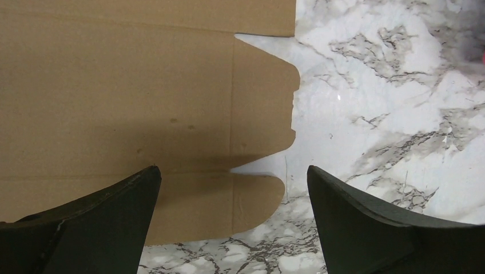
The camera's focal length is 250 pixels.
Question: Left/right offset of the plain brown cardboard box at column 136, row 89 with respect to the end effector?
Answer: Left by 0.059 meters

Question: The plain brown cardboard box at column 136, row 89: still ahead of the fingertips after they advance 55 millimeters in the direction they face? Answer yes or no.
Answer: No

